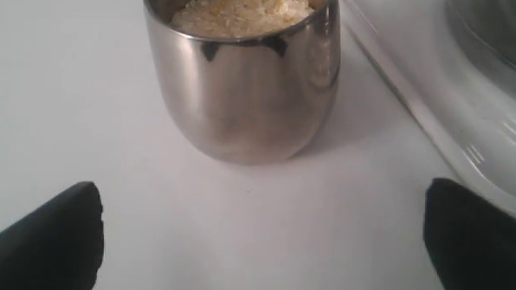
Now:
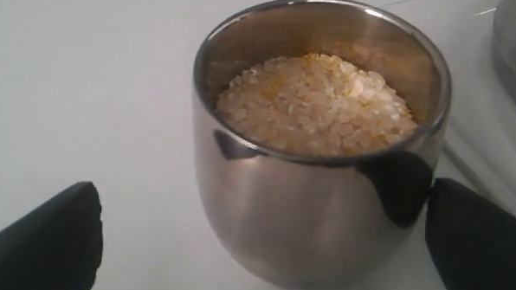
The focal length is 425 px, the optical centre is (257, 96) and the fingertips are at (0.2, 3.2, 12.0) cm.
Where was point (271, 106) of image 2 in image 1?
[214, 21]
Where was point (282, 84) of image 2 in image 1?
[225, 5]
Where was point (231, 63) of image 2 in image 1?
out of view
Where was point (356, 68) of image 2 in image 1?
out of view
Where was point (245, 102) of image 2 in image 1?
[194, 18]
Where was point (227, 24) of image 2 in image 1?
out of view
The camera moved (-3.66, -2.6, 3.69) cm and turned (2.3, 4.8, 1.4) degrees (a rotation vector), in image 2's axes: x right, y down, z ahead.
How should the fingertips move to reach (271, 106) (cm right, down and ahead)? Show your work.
Match in image 1: (214, 21)
Lens distortion: small
With the camera's turn undone = (214, 21) rotated by (-2.3, -4.8, -1.4) degrees = (176, 39)
Disparity in x = 176 - 271 = -95 px
Pixels from centre = 176 - 257 = -81 px
Depth = (focal length * move right - pixels from centre * move ahead) / disparity = (425 * (-3.66) - (-81) * 3.69) / (-95) = (-1555.5 - (-298.89)) / (-95) = -1256.61 / (-95) = 13.2 cm
Right of the camera = (x - centre x) * depth / focal length = (271 - 257) * 13.2 / 425 = 0.4 cm
Down from the camera = (y - centre y) * depth / focal length = (106 - 96) * 13.2 / 425 = 0.3 cm
Offset = (right, down, depth) - fingertips = (0.4, 0.3, 13.2) - (0.2, 3.2, 12.0) = (0.2, -2.9, 1.2) cm
Between the fingers? no
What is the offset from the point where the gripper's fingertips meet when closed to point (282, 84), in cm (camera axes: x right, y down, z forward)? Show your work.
Match in image 1: (225, 5)
Lens distortion: small
With the camera's turn undone = (225, 5) rotated by (-2.3, -4.8, -1.4) degrees = (187, 23)
Disparity in x = 187 - 282 = -95 px
Pixels from centre = 187 - 257 = -70 px
Depth = (focal length * move right - pixels from centre * move ahead) / disparity = (425 * (-3.66) - (-70) * 3.69) / (-95) = (-1555.5 - (-258.3)) / (-95) = -1297.2 / (-95) = 13.7 cm
Right of the camera = (x - centre x) * depth / focal length = (282 - 257) * 13.7 / 425 = 0.8 cm
Down from the camera = (y - centre y) * depth / focal length = (84 - 96) * 13.7 / 425 = -0.4 cm
Offset = (right, down, depth) - fingertips = (0.8, -0.4, 13.7) - (0.2, 3.2, 12.0) = (0.6, -3.6, 1.7) cm
Between the fingers? no
